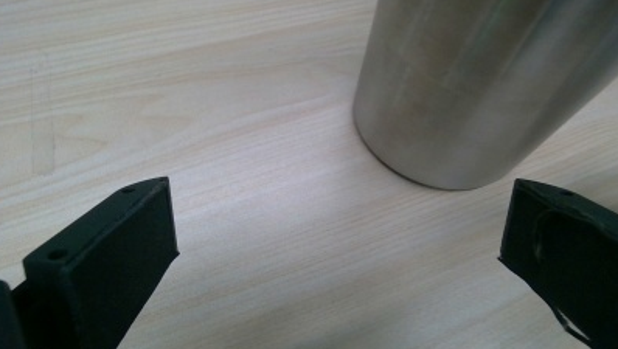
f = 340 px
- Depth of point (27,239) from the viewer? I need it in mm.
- 137 millimeters
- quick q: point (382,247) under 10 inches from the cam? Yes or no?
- yes
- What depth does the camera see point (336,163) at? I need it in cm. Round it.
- 16 centimeters
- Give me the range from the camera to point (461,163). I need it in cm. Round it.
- 14 centimeters
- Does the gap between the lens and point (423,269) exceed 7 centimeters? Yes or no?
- yes
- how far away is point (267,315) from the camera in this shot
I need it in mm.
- 128 millimeters
